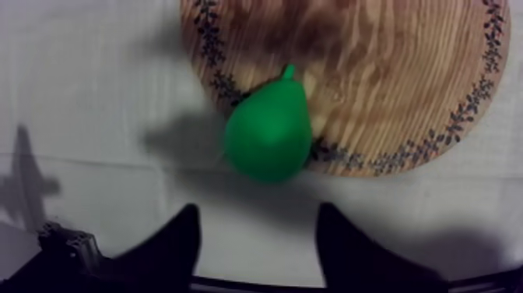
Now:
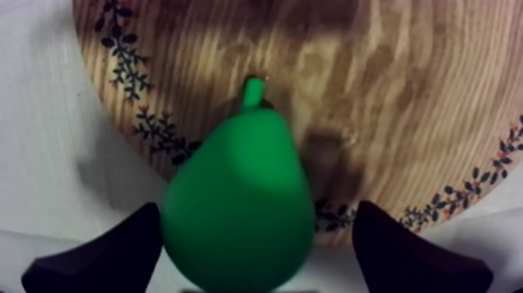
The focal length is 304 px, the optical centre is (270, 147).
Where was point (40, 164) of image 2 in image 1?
[136, 104]
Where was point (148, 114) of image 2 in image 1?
[220, 74]
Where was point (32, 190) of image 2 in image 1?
[122, 124]
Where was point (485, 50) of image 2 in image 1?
[434, 49]
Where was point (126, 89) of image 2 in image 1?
[209, 58]
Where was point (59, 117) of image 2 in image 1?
[158, 73]
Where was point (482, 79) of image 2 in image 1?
[433, 68]
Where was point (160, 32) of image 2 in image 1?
[233, 28]
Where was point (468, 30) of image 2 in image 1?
[420, 36]
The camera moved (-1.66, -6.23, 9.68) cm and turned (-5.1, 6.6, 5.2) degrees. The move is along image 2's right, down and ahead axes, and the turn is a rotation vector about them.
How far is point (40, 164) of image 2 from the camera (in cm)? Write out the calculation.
Match in image 1: (136, 104)
Lens distortion: too large to triangulate
Estimated depth ≈ 15.5 cm
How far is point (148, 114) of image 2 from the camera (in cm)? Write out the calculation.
Match in image 1: (220, 74)
Lens distortion: too large to triangulate
Estimated depth ≈ 14.1 cm
